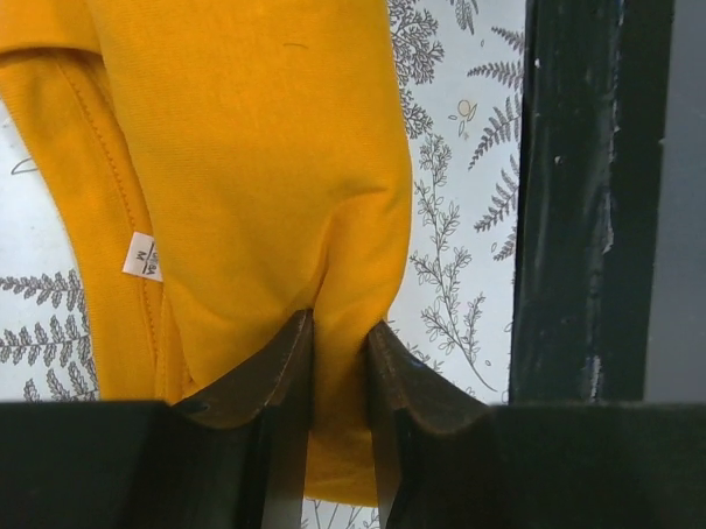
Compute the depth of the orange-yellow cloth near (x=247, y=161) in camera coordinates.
around 11.5 centimetres
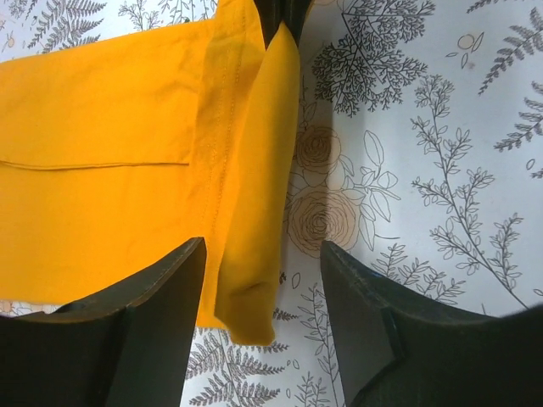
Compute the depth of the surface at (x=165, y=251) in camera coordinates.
around 21.6 centimetres
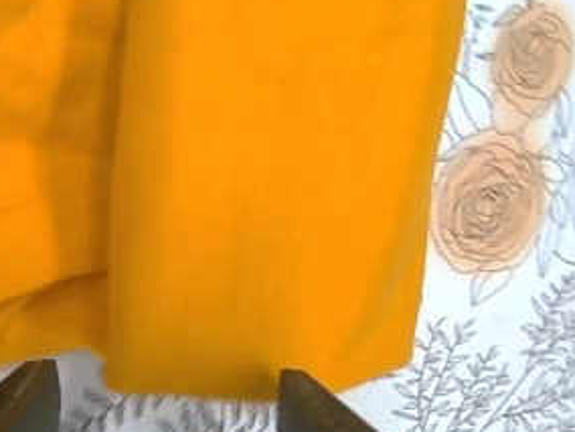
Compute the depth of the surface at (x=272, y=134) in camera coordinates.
around 15.1 centimetres
